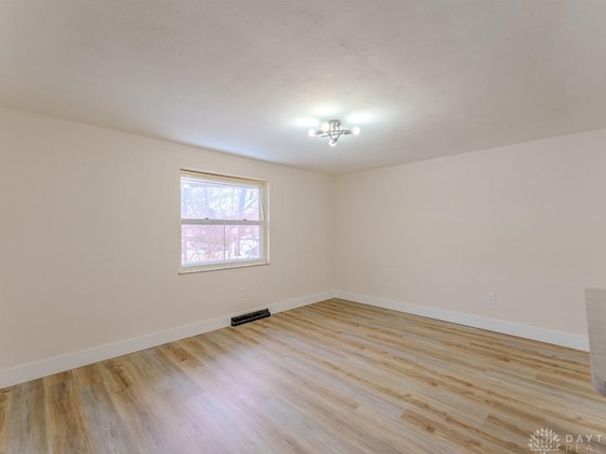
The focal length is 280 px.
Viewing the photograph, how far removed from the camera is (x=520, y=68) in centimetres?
173

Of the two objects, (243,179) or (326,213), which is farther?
(326,213)

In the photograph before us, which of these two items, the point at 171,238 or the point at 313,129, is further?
the point at 171,238

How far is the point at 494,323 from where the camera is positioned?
343 centimetres

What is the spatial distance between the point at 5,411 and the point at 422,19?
3467 millimetres

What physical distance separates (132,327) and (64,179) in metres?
1.56

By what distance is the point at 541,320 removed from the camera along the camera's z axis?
313 centimetres

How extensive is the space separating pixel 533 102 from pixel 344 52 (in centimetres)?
169

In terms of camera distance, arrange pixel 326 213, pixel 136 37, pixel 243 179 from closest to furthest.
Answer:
1. pixel 136 37
2. pixel 243 179
3. pixel 326 213

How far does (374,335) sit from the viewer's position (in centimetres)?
332

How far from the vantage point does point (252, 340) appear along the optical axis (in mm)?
3182

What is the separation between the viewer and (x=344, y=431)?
1.74 meters

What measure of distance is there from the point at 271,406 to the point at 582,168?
12.2ft

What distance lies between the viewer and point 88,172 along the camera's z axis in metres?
2.67

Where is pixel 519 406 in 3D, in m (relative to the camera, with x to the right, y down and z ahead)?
(1.50, 1.25, 1.97)

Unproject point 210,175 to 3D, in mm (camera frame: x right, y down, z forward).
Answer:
(-1173, -648, 3606)

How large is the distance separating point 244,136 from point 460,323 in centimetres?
352

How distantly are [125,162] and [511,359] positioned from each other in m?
4.23

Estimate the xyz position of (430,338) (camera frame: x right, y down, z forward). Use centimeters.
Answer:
(143, 126, 320)

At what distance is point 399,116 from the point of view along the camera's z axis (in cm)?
248

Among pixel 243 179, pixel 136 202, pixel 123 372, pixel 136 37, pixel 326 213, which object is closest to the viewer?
pixel 136 37

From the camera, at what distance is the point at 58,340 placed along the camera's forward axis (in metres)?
2.49

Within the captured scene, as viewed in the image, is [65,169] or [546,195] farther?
[546,195]
